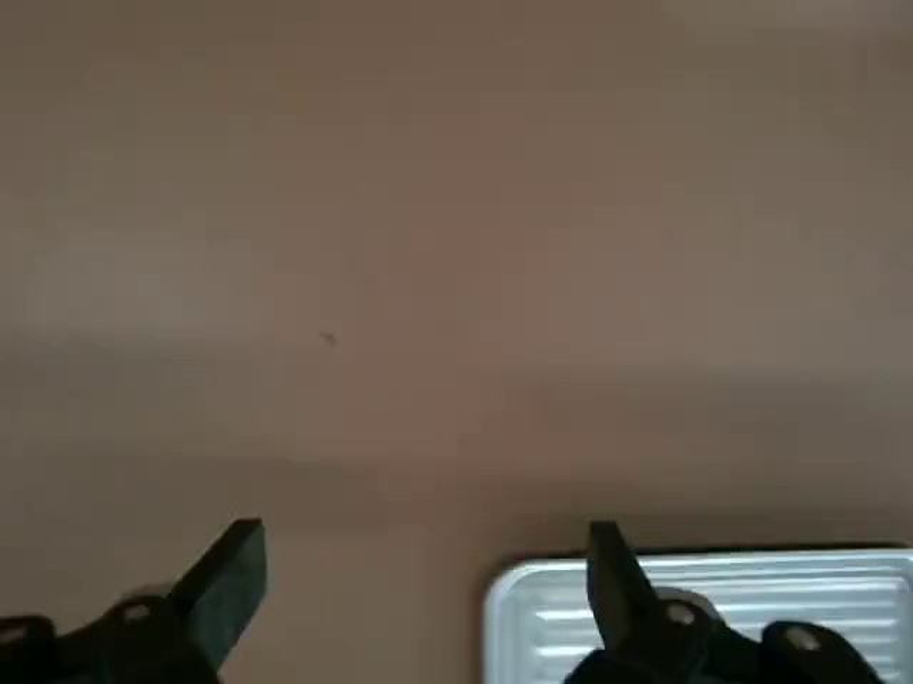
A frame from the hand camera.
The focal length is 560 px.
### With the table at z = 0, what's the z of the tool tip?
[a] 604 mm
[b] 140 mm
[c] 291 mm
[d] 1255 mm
[b]

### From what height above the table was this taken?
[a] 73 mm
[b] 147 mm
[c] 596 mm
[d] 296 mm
[d]

